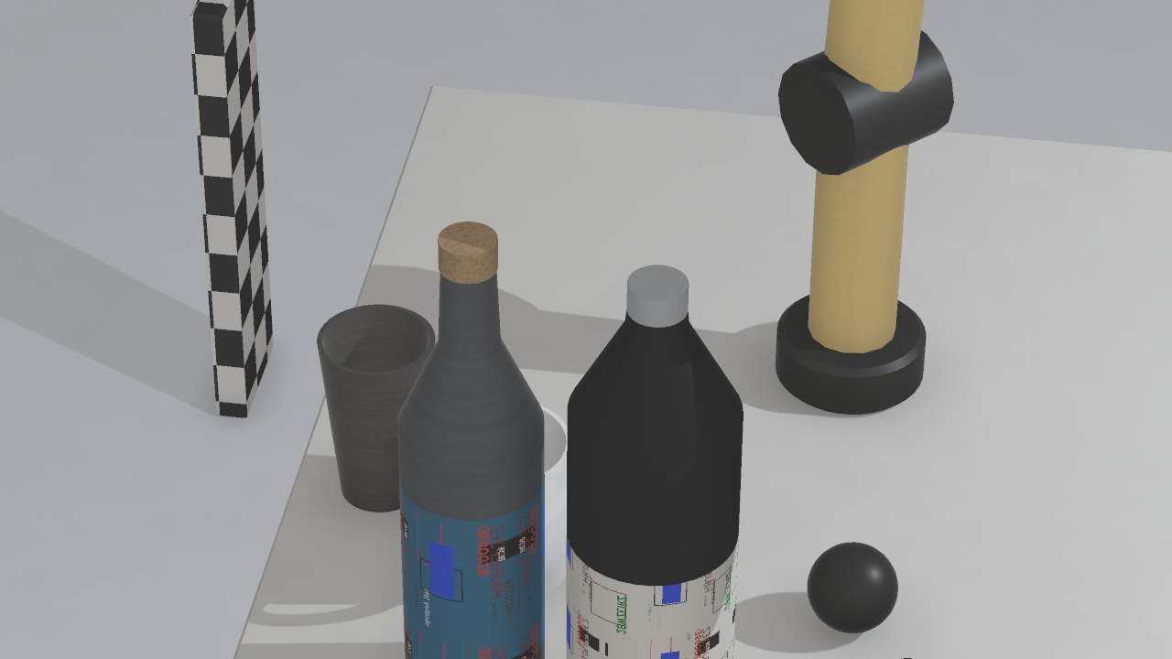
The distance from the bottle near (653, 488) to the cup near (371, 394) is 31 centimeters.
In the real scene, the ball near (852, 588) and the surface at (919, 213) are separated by 43 centimeters, point to point.
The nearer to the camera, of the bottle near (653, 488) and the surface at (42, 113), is the bottle near (653, 488).
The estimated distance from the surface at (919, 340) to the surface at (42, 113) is 200 centimeters.
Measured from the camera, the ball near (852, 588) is 200 centimeters away.
